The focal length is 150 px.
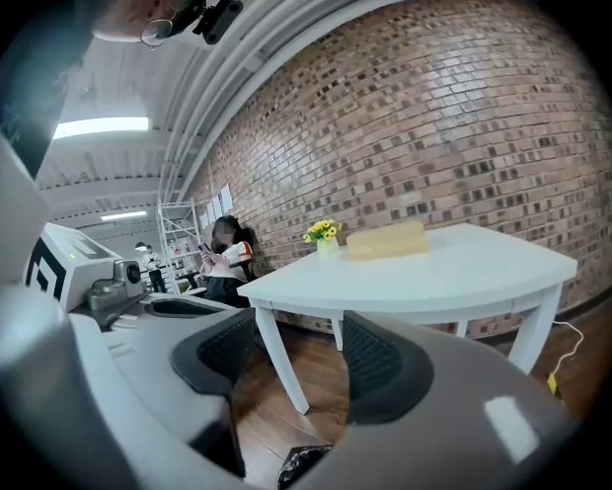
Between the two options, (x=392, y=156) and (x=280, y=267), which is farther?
(x=280, y=267)

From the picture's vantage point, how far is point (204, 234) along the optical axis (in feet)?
6.52

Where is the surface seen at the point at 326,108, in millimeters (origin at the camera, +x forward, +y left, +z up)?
(676, -122, 793)

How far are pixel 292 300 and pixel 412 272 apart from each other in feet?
0.80

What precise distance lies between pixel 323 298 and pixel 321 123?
0.93 meters

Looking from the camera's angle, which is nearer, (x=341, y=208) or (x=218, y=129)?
(x=341, y=208)

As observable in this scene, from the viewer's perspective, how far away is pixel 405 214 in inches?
24.10

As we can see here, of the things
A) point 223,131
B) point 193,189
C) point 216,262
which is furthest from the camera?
point 193,189

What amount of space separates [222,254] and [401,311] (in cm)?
117.5

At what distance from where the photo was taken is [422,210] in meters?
0.56

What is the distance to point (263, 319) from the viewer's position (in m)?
0.46

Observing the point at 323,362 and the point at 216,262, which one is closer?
the point at 323,362

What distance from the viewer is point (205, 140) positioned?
5.061 ft

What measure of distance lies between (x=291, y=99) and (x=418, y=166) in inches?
36.23

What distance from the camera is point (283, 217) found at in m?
1.03

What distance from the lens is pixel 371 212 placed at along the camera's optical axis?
2.300ft

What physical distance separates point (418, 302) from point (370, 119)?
0.83 metres

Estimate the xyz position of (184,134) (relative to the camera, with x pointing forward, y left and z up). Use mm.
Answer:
(1219, 1464, 1309)

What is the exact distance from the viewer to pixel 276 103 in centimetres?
83.9

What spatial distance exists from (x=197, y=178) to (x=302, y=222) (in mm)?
2071

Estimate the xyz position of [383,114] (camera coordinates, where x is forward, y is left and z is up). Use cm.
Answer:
(53.3, -38.3, 63.2)

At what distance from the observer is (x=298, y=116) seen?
2.568ft

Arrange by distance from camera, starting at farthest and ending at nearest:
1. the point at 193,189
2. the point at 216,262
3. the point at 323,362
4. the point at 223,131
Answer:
the point at 193,189 → the point at 223,131 → the point at 216,262 → the point at 323,362
